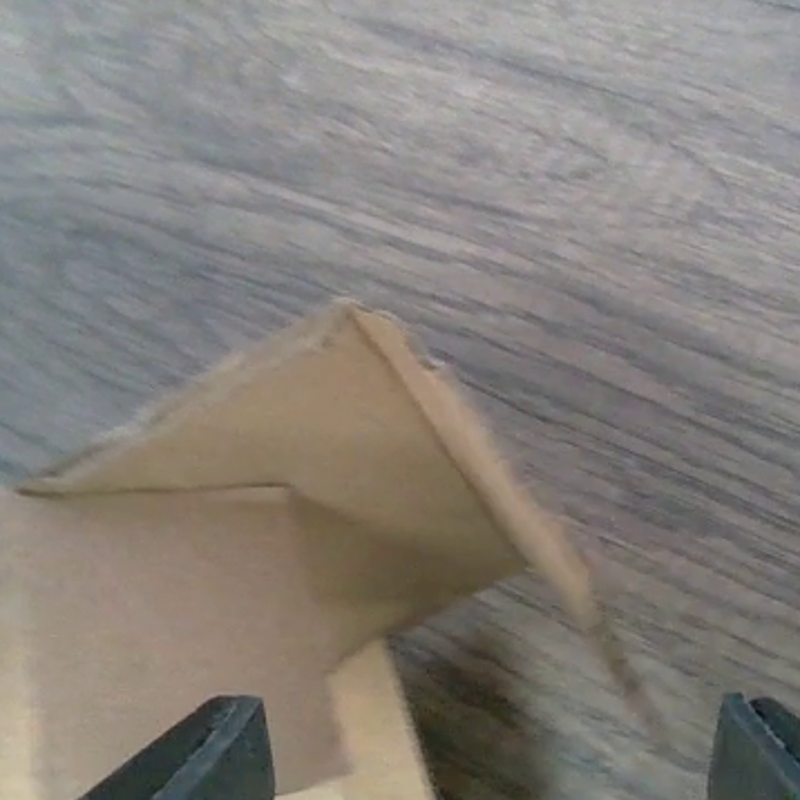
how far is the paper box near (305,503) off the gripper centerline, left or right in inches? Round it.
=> 1 inch left.
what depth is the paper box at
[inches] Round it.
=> 5 inches.
